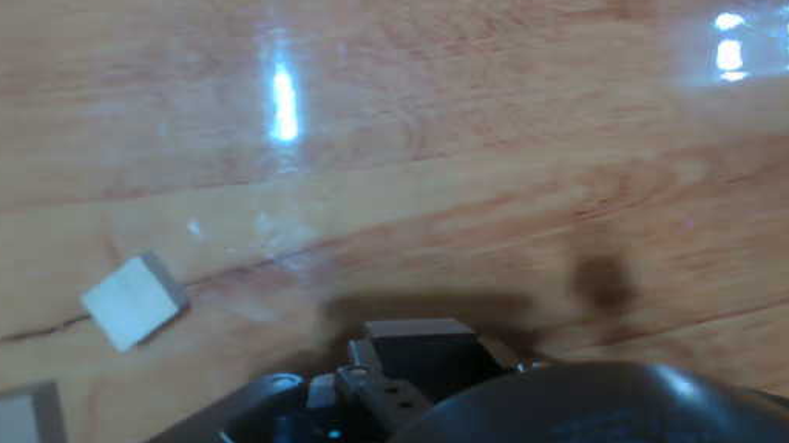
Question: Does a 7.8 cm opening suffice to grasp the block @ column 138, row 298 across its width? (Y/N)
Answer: Y

